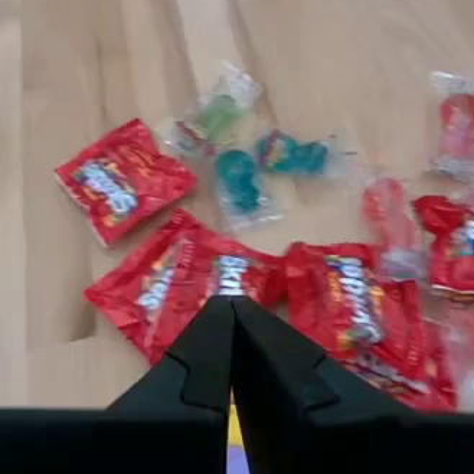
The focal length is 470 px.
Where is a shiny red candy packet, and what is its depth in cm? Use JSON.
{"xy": [121, 180], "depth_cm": 31.1}
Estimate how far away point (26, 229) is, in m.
0.324
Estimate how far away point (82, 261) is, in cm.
30.5
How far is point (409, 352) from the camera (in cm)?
22.7
